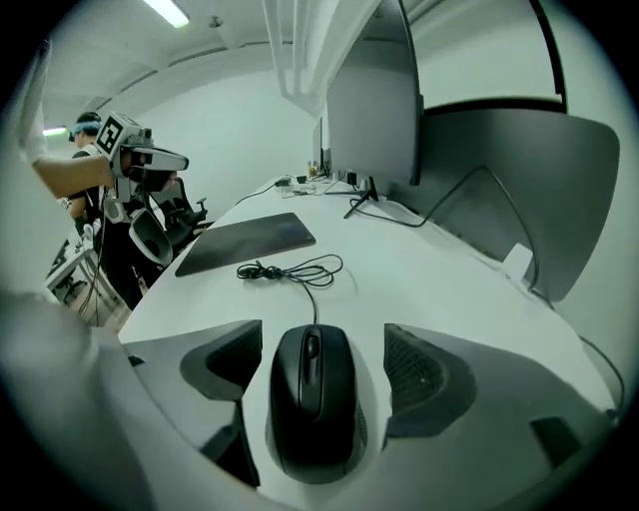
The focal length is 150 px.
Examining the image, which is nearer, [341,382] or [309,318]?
[341,382]

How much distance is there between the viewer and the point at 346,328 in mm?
130

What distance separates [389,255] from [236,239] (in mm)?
303

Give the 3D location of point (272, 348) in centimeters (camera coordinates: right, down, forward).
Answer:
(-4.2, 8.5, 11.5)

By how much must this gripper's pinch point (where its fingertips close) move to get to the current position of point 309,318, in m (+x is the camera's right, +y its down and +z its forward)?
(-0.005, 0.013, 0.036)

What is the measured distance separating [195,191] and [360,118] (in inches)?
121.97

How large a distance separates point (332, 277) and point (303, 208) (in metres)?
0.340

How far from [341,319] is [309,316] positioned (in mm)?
33

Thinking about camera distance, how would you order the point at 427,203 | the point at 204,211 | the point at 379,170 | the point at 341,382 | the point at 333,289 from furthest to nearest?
the point at 204,211 → the point at 427,203 → the point at 379,170 → the point at 333,289 → the point at 341,382

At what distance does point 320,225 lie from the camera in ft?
1.134

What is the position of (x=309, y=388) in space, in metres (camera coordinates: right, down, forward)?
(-0.006, 0.076, 0.067)

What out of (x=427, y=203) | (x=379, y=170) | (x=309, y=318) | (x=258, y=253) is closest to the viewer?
(x=309, y=318)

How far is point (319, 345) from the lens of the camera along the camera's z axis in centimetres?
9.4

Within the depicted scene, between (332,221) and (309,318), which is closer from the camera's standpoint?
(309,318)

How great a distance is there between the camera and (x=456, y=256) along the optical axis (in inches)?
8.09

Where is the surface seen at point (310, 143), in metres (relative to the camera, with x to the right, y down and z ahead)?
(-0.171, -1.753, 2.131)

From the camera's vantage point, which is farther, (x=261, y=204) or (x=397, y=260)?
(x=261, y=204)

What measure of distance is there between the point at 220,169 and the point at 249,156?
1.813 ft

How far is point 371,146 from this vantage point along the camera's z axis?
0.962 feet

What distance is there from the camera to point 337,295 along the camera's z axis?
0.543 ft

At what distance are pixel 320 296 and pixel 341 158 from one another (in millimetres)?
552

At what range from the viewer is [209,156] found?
1.923m

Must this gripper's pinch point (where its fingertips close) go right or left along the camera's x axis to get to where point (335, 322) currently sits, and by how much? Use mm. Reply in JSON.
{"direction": "right", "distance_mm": 22}

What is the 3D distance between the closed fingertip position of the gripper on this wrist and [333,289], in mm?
71

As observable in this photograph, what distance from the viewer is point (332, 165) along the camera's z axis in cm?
68.1

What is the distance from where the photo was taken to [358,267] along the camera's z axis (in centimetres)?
20.6

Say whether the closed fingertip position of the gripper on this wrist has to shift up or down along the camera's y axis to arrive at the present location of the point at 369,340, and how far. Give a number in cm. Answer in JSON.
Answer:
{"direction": "down", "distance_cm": 2.5}
